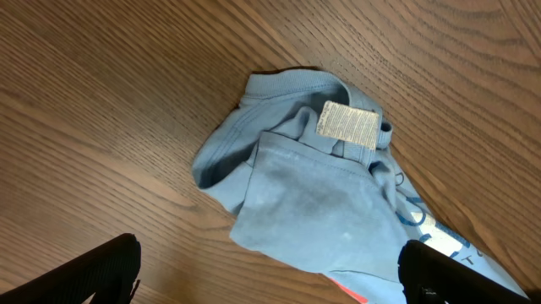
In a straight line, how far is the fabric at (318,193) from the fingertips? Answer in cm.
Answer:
~13.4 cm.
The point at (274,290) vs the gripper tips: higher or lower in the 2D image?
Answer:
Lower.
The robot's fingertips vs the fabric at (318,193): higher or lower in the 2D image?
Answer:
Lower.
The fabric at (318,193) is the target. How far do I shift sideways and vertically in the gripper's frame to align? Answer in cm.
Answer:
Right: 3.9 cm / down: 5.6 cm.
